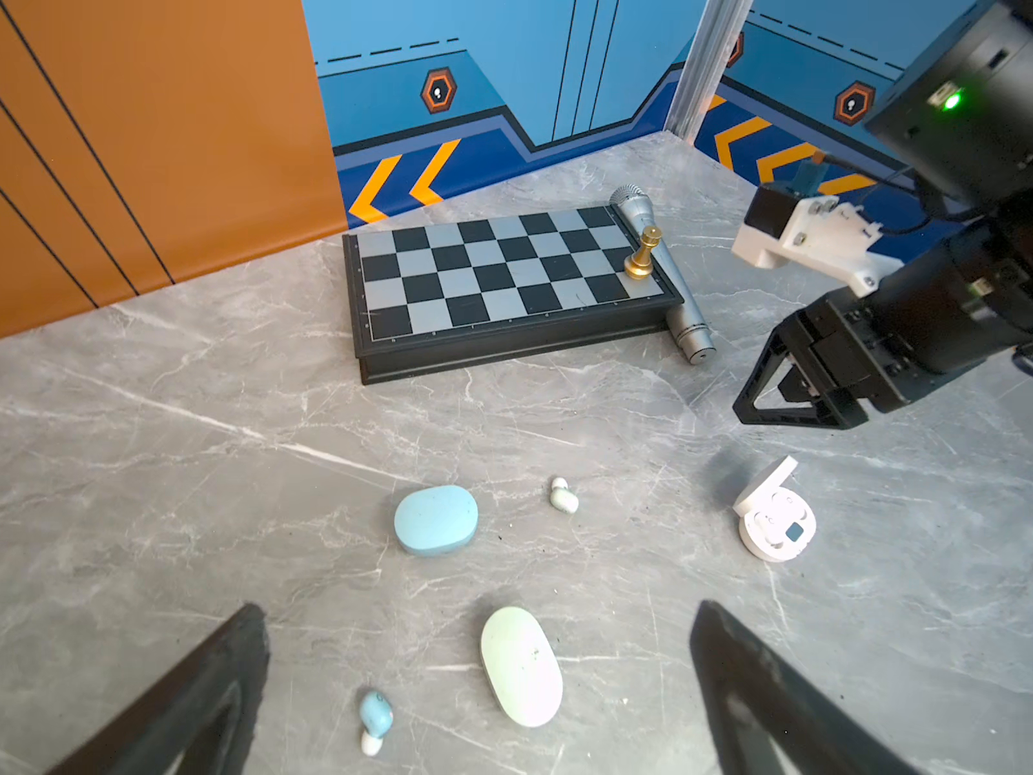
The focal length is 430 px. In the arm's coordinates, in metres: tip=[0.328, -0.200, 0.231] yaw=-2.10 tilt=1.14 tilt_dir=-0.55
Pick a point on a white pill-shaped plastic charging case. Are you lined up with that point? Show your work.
White pill-shaped plastic charging case: pixel (777, 518)
Spot straight below the gripper: (453, 708)
Error right in the picture ~ 0.247 m
Error up in the picture ~ 0.110 m
Picture right, in the arm's axes = (cos(yaw), sin(yaw)) = (cos(-2.10), sin(-2.10)) = (-0.505, -0.863)
Picture up, in the arm's axes = (-sin(yaw), cos(yaw)) = (0.863, -0.505)
Move = error right * picture right + error up * picture up = 0.247 * (-0.505, -0.863) + 0.110 * (0.863, -0.505) = (-0.030, -0.269) m
New position = tip + move = (0.328, -0.200) + (-0.030, -0.269) = (0.298, -0.469) m
Distance to move = sqrt((-0.030)**2 + (-0.269)**2) = 0.271 m
Lined up (within 0.02 m)? 0.271 >= 0.02, so no
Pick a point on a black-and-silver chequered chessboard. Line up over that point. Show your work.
Black-and-silver chequered chessboard: pixel (476, 292)
Spot straight below the gripper: (453, 708)
Error right in the picture ~ 0.011 m
Error up in the picture ~ 0.303 m
Picture right, in the arm's axes = (cos(yaw), sin(yaw)) = (cos(-2.10), sin(-2.10)) = (-0.505, -0.863)
Picture up, in the arm's axes = (-sin(yaw), cos(yaw)) = (0.863, -0.505)
Move = error right * picture right + error up * picture up = 0.011 * (-0.505, -0.863) + 0.303 * (0.863, -0.505) = (0.256, -0.163) m
New position = tip + move = (0.328, -0.200) + (0.256, -0.163) = (0.584, -0.363) m
Distance to move = sqrt(0.256**2 + (-0.163)**2) = 0.303 m
Already lined up (within 0.02 m)? 0.303 >= 0.02, so no
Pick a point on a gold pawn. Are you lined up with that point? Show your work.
Gold pawn: pixel (640, 262)
Spot straight below the gripper: (453, 708)
Error right in the picture ~ 0.173 m
Error up in the picture ~ 0.333 m
Picture right, in the arm's axes = (cos(yaw), sin(yaw)) = (cos(-2.10), sin(-2.10)) = (-0.505, -0.863)
Picture up, in the arm's axes = (-sin(yaw), cos(yaw)) = (0.863, -0.505)
Move = error right * picture right + error up * picture up = 0.173 * (-0.505, -0.863) + 0.333 * (0.863, -0.505) = (0.200, -0.317) m
New position = tip + move = (0.328, -0.200) + (0.200, -0.317) = (0.528, -0.517) m
Distance to move = sqrt(0.200**2 + (-0.317)**2) = 0.375 m
Lined up (within 0.02 m)? 0.375 >= 0.02, so no
